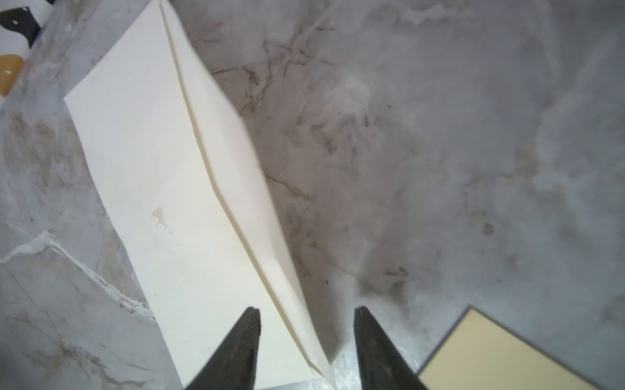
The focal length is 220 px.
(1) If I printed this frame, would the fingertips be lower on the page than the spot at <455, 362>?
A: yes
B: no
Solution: B
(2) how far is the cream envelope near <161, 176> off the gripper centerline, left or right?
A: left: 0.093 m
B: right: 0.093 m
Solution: A
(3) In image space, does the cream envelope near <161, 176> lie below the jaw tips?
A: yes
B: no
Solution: B
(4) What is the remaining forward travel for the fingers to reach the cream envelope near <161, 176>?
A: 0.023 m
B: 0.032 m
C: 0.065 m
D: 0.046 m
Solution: C
